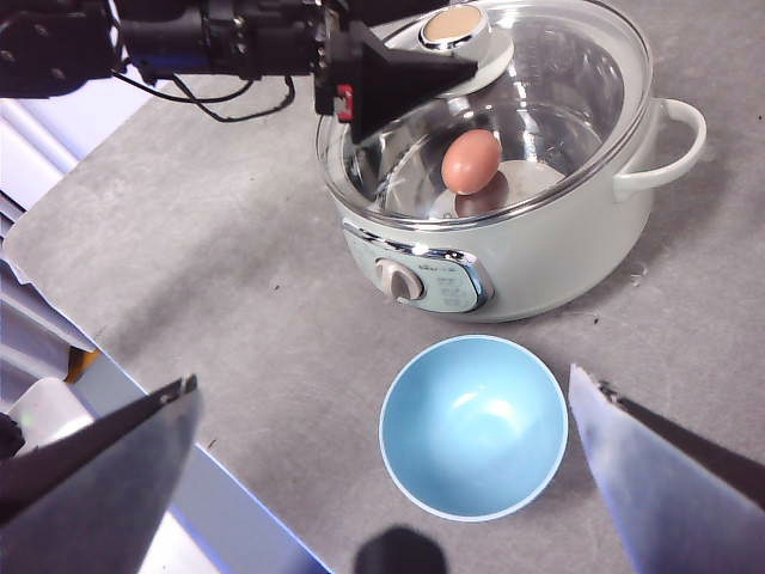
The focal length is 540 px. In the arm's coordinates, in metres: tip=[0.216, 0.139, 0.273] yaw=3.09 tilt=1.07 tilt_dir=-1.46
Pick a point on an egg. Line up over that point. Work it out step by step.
Egg: at (471, 160)
Where the gripper would land: below the image
Error right in the image ≈ 0.019 m
Error up in the image ≈ 0.280 m
Image right, in the arm's axes = (cos(yaw), sin(yaw)) = (cos(3.09), sin(3.09)) = (-0.999, 0.052)
Image up, in the arm's axes = (-sin(yaw), cos(yaw)) = (-0.052, -0.999)
Move = error right · image right + error up · image up = 0.019 · (-0.999, 0.052) + 0.280 · (-0.052, -0.999) = (-0.034, -0.279) m
Target = tip + move = (0.216, 0.139) + (-0.034, -0.279) = (0.182, -0.140) m
Length of the move = √((-0.034)² + (-0.279)²) = 0.281 m
Lined up already (within 0.02 m)? 0.281 ≥ 0.02, so no
